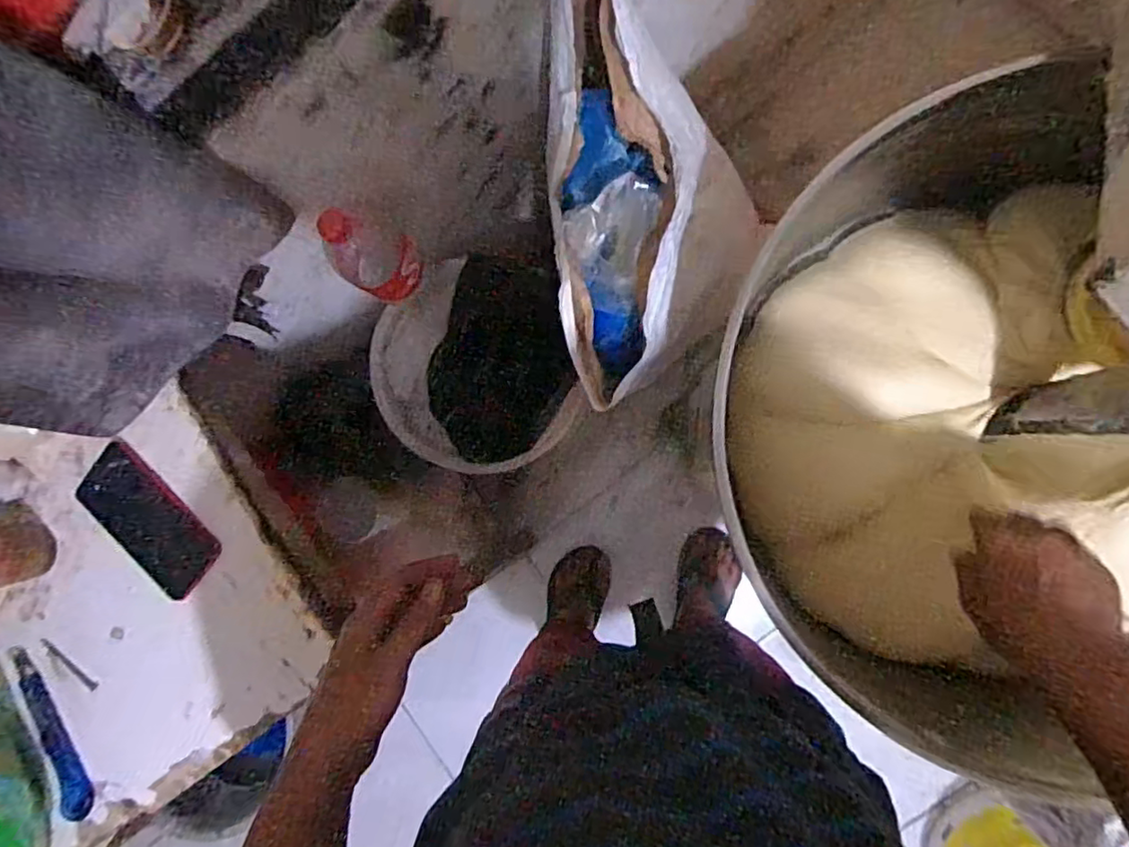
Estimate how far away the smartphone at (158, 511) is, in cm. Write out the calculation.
Edge pixels: (94, 462), (203, 578)
Real size across the line of sight ≈ 15.7 cm
Size in the image = √((203 − 94)² + (578 − 462)²) = 159 px
Focal length ≈ 630 px
Distance from the camera = focal length × real size / size in the image = 630 × 15.7 / 159 = 62.2 cm
